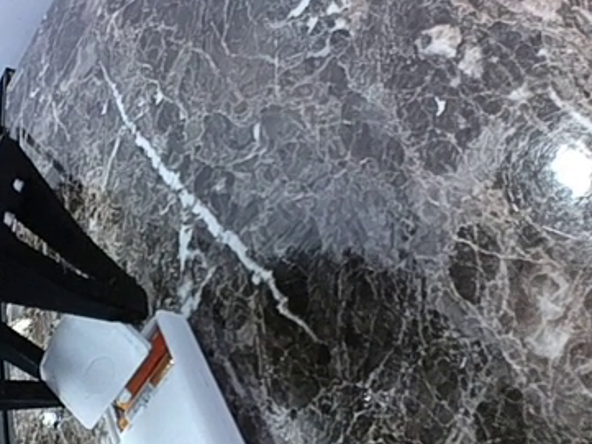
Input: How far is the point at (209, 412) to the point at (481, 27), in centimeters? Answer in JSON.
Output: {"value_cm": 15}
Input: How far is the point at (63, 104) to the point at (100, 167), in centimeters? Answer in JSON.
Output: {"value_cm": 13}
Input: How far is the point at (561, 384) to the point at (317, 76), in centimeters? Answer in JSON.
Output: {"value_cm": 13}
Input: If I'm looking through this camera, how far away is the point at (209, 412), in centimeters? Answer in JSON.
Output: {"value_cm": 17}
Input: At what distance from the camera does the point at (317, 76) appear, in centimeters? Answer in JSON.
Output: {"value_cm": 20}
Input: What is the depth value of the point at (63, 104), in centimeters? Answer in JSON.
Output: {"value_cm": 41}
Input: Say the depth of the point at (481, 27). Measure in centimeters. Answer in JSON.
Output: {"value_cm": 16}
